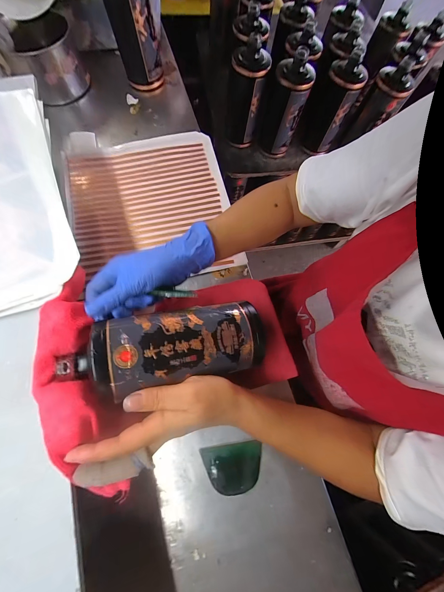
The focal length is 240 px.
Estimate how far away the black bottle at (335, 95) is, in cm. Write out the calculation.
Edges: (363, 49), (305, 151)
Actual span ≈ 26.8 cm
Span in the image = √((363 − 305)² + (151 − 49)²) = 117 px
Depth = focal length × actual span ÷ span in the image = 240 × 26.8 ÷ 117 = 55.0 cm
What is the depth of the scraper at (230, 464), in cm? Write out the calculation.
Edges: (199, 452), (261, 452)
Actual span ≈ 8.1 cm
Span in the image = 261 − 199 = 62 px
Depth = focal length × actual span ÷ span in the image = 240 × 8.1 ÷ 62 = 31.4 cm
